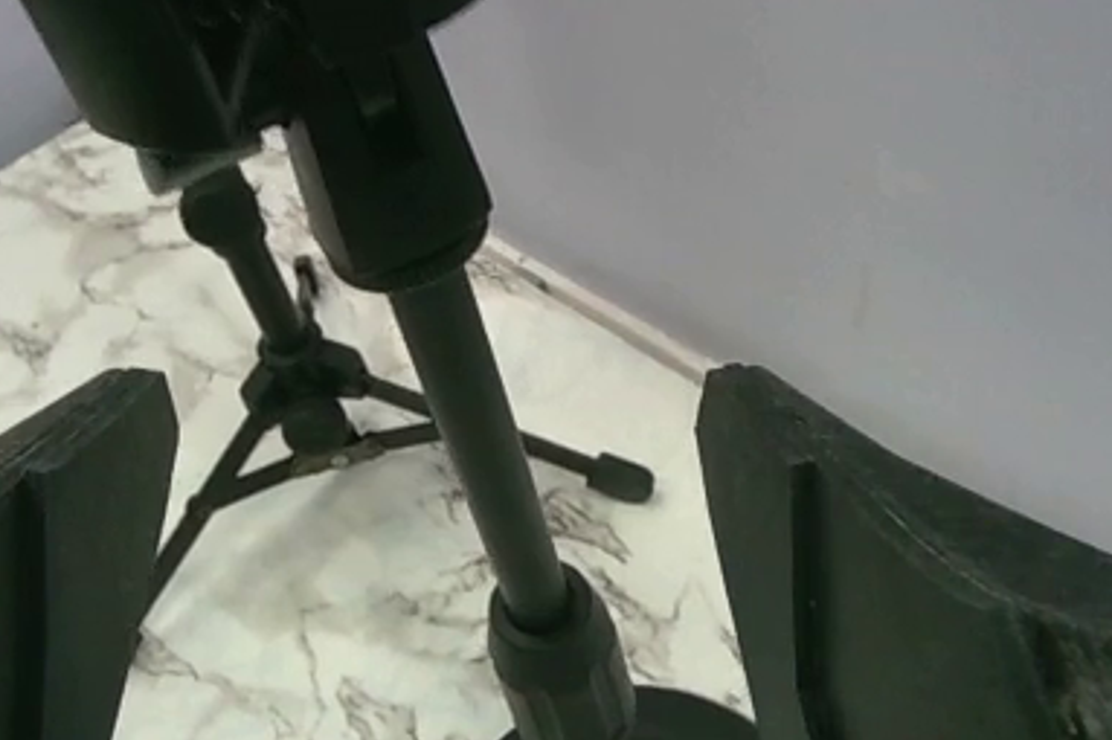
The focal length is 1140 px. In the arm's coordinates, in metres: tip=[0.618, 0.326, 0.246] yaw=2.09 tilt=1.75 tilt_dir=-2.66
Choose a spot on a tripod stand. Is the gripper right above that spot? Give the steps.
Tripod stand: pixel (294, 393)
Spot straight below the gripper: (434, 397)
Error right in the image ~ -0.085 m
Error up in the image ~ 0.160 m
Image right, in the arm's axes = (cos(yaw), sin(yaw)) = (cos(2.09), sin(2.09)) = (-0.496, 0.868)
Image up, in the arm's axes = (-sin(yaw), cos(yaw)) = (-0.868, -0.496)
Move = error right * image right + error up * image up = -0.085 * (-0.496, 0.868) + 0.160 * (-0.868, -0.496) = (-0.097, -0.153) m
Goal = tip + move = (0.618, 0.326) + (-0.097, -0.153) = (0.521, 0.173) m
Length of the move = sqrt((-0.097)**2 + (-0.153)**2) = 0.181 m
Lined up (within 0.02 m)? 0.181 >= 0.02, so no
